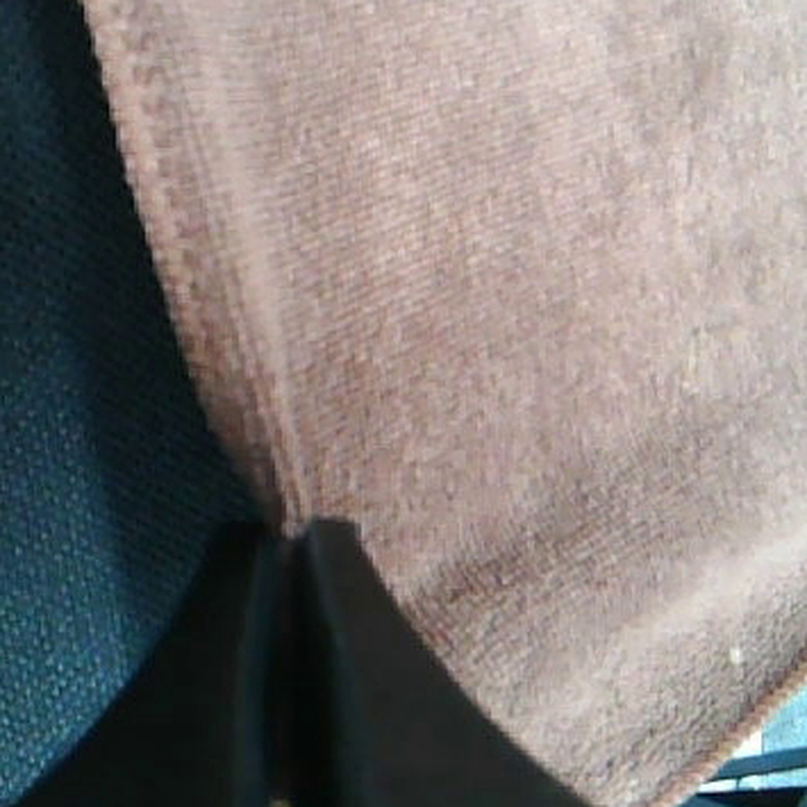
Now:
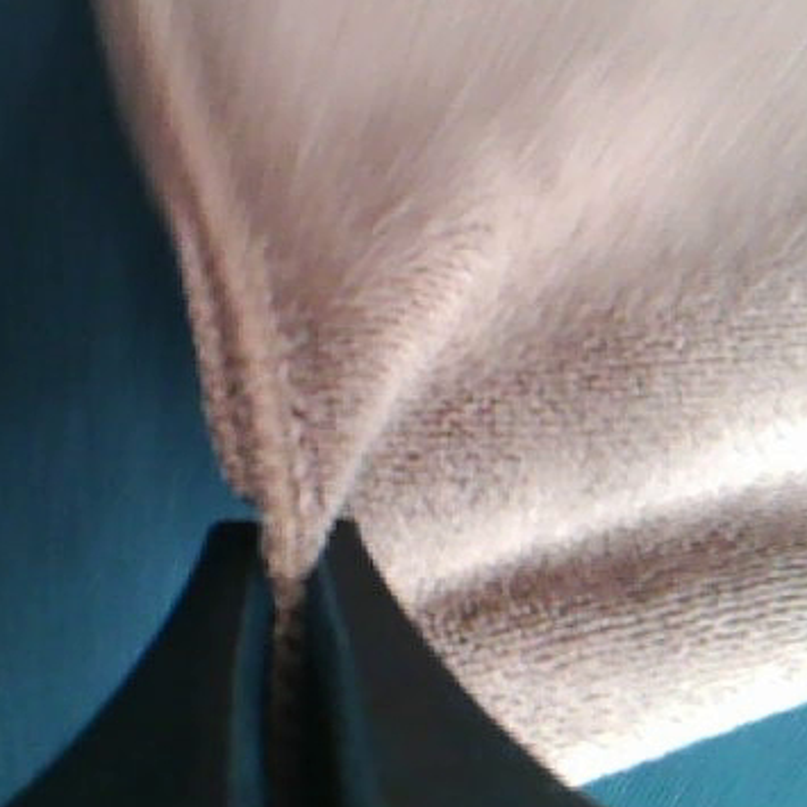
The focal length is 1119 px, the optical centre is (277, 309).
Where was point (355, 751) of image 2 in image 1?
on the gripper
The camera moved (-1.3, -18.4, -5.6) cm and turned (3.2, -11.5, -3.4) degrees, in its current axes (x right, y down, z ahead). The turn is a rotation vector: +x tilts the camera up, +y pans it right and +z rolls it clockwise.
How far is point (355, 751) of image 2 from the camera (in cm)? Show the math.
In image 1: it moves with the camera, so can't triangulate
Estimated depth ≈ 7.6 cm
